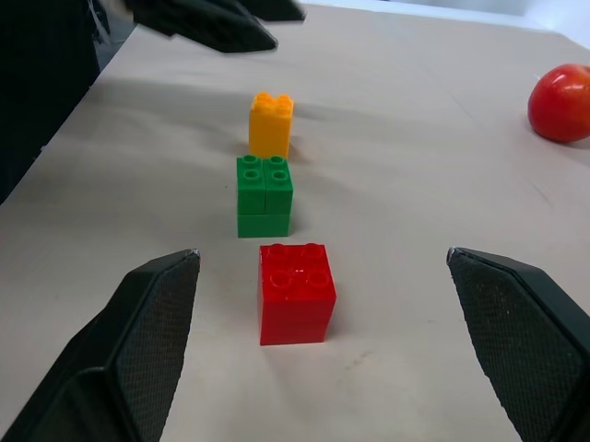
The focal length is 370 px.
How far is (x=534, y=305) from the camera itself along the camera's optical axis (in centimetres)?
6.8

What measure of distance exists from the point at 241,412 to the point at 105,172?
0.188 metres

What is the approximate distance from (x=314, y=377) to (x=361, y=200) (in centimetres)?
13.5

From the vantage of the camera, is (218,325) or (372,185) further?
(372,185)

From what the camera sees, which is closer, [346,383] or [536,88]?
[346,383]

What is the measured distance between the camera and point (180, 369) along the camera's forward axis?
0.279 ft

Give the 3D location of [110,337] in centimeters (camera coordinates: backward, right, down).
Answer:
(-6.0, -3.0, 1.9)

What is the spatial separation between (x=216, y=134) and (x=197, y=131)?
16 millimetres

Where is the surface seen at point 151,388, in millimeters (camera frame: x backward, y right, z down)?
(-68, -26, 32)

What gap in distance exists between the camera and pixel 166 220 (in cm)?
22.7

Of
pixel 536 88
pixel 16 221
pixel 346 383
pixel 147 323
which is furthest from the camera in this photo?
pixel 536 88

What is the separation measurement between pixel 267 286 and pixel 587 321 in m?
0.112

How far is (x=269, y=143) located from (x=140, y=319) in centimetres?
21.9

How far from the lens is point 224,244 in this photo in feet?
0.715

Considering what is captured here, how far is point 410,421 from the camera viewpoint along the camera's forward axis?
15.2 cm

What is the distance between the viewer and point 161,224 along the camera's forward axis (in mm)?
225

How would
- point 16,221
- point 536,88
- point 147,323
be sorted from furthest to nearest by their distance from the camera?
point 536,88 > point 16,221 > point 147,323

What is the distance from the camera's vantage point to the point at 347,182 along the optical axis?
273 millimetres

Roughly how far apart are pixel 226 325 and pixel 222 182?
11.3 cm

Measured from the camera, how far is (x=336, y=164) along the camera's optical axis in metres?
0.290

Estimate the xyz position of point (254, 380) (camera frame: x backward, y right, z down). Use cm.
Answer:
(-16.0, -1.5, 7.1)

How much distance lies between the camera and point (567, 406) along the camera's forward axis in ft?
0.199

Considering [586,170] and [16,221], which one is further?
[586,170]
